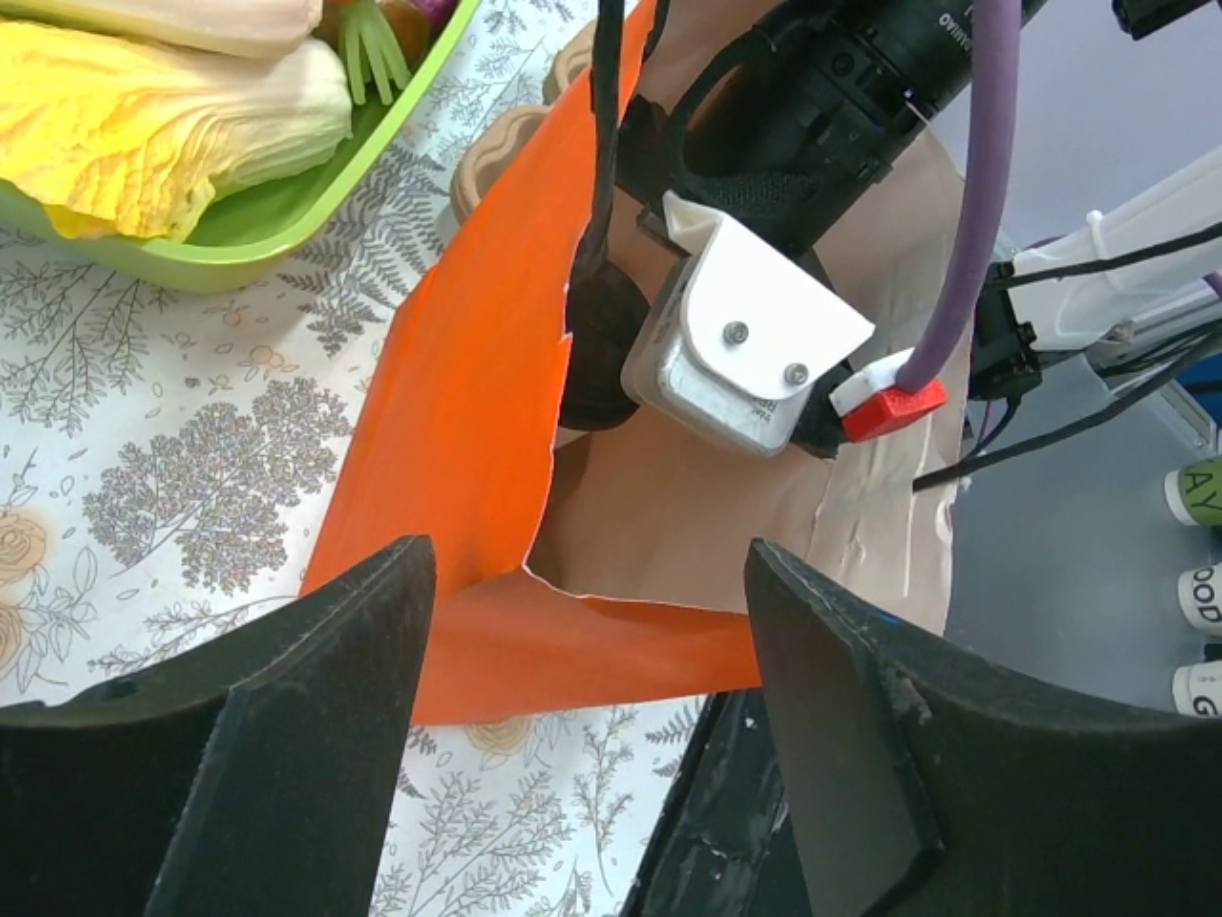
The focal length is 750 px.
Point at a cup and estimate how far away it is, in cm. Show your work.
Location: (1194, 488)
Edges: (1193, 465), (1193, 524)
Apparent size = 524 - 465 = 59 px
Physical size ≈ 6.3 cm
Depth = focal length * physical size / apparent size = 750 * 6.3 / 59 = 80.1 cm
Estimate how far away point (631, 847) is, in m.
0.413
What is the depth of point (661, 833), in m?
0.426
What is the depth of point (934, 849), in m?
0.069
